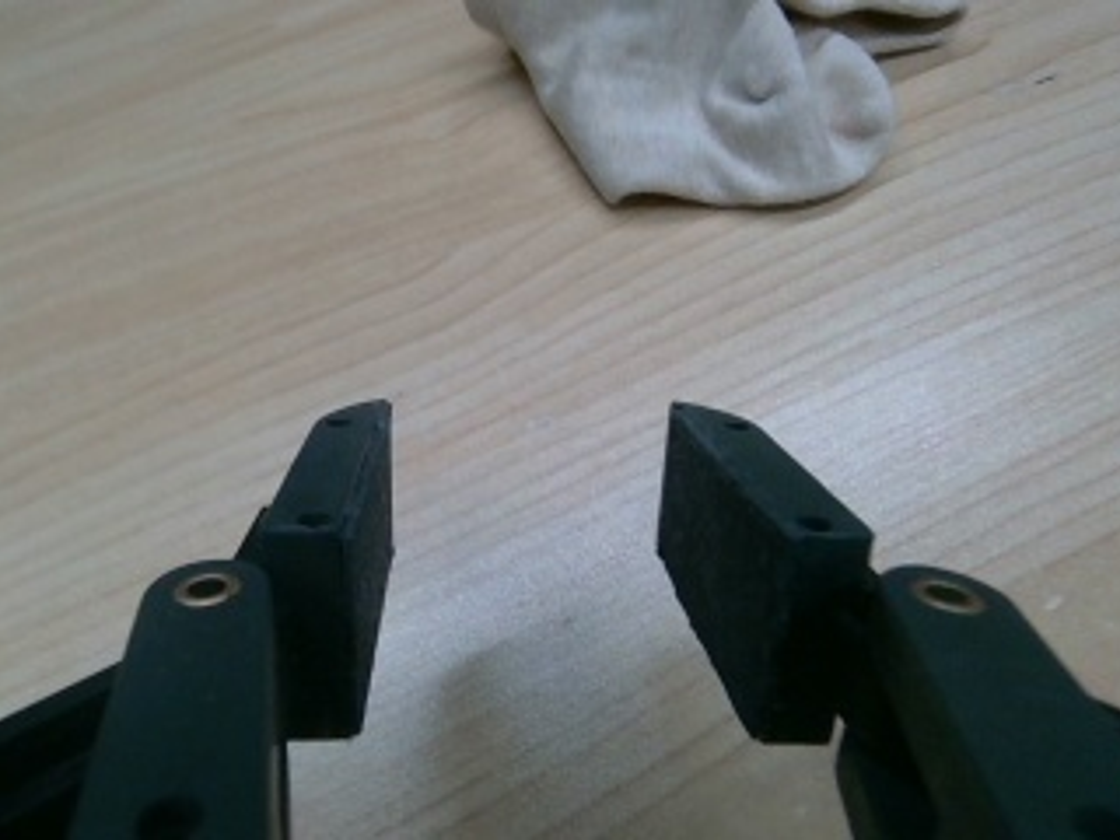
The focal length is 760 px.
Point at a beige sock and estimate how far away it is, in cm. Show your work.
Pixel: (719, 110)
Endpoints: (540, 103), (890, 103)
Apparent size = 890 − 540 = 350 px
Actual size ≈ 8.5 cm
Depth = focal length × actual size / apparent size = 760 × 8.5 / 350 = 18.5 cm
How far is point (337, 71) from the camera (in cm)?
25.1
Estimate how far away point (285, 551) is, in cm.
7.3
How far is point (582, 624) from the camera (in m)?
0.13
